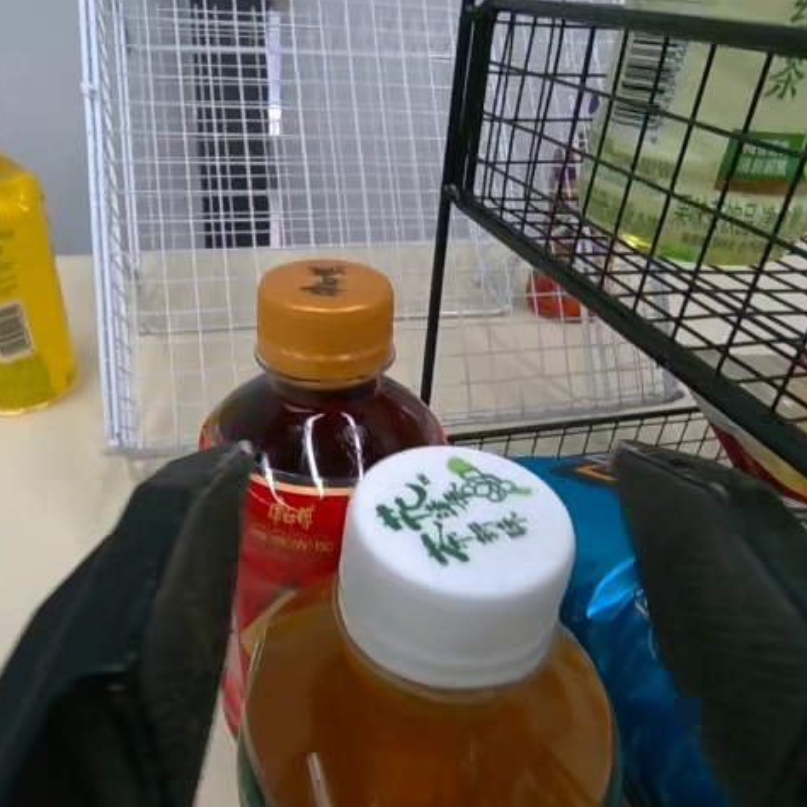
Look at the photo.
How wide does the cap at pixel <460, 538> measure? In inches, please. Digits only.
1.1

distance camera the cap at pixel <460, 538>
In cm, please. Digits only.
7.9

